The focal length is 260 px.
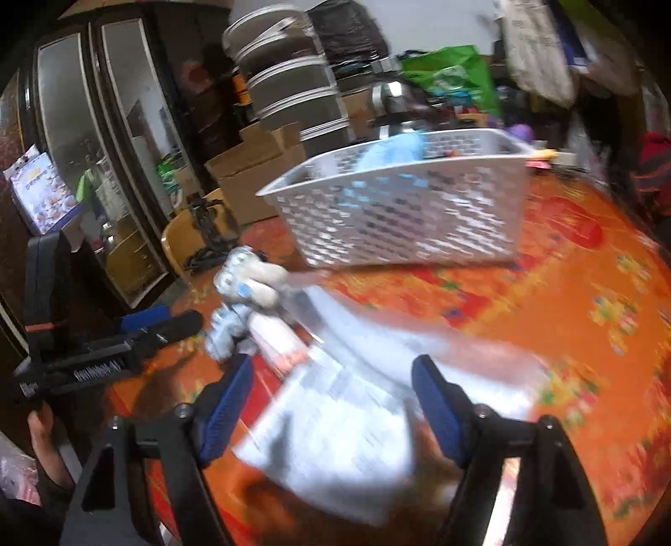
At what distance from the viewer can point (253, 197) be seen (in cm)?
57.8

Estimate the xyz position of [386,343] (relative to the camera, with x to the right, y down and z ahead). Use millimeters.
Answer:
(40, 41, 188)

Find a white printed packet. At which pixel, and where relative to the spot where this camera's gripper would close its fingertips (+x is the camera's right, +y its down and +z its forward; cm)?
[336,429], offset (0.1, 5.7, 2.5)

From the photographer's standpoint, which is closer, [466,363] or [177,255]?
[466,363]

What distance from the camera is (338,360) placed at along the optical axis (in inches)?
7.76

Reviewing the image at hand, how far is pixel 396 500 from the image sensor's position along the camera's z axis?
108 millimetres

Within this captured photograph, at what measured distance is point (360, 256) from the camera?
0.296 meters

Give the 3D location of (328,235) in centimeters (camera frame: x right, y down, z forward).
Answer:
(-0.5, -6.0, 28.8)

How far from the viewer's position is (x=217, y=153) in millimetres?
1002

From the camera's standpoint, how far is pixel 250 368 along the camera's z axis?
4.35 inches

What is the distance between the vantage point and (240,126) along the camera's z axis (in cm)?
107.3

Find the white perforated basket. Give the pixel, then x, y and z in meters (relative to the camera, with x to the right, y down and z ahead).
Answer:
[403,210], at (0.067, -0.074, 0.231)

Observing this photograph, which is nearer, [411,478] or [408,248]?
[411,478]

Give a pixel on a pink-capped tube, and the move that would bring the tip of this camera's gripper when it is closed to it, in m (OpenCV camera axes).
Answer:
(281, 345), offset (-0.045, 0.012, 0.085)

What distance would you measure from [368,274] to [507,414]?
8.92 inches

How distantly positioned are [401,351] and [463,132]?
0.345 meters

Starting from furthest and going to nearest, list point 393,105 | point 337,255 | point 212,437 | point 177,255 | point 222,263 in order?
point 177,255
point 222,263
point 393,105
point 337,255
point 212,437

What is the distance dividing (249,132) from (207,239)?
0.910m

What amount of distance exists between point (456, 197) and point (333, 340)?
0.168 m

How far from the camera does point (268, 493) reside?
14.0 cm
